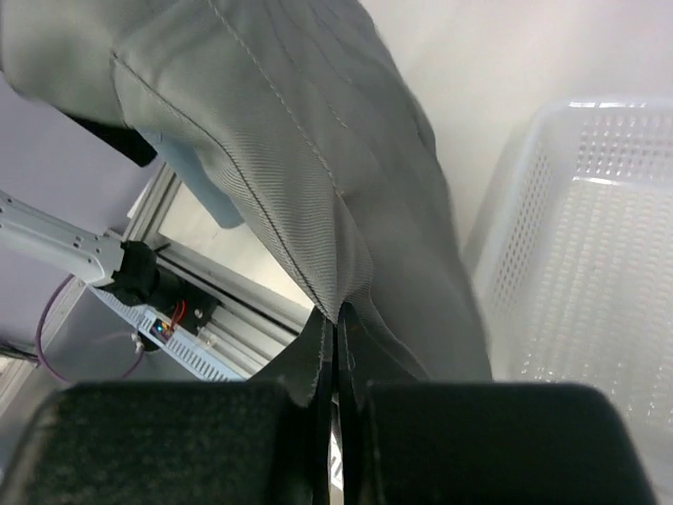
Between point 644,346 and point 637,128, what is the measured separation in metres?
0.231

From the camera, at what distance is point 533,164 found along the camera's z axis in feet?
1.487

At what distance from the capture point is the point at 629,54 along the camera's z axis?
22.16 inches

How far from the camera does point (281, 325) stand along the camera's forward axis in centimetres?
62.0

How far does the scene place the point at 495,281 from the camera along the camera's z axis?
42.0 centimetres

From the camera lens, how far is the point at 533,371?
0.448 metres

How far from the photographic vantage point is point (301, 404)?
41 millimetres

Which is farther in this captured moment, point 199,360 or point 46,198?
point 46,198

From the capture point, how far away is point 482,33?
687 mm

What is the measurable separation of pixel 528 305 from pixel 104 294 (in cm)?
77.3

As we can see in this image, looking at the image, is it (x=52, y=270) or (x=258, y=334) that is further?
(x=52, y=270)

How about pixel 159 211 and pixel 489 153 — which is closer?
pixel 489 153

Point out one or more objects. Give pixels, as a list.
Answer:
- skirt (283,136)

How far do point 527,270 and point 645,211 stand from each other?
0.497ft

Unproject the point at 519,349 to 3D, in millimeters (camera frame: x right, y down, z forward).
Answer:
(204, 106, 467)

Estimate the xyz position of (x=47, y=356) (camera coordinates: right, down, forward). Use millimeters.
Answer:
(-594, 201, 825)

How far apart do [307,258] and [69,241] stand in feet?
1.780

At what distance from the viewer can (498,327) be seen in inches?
17.71
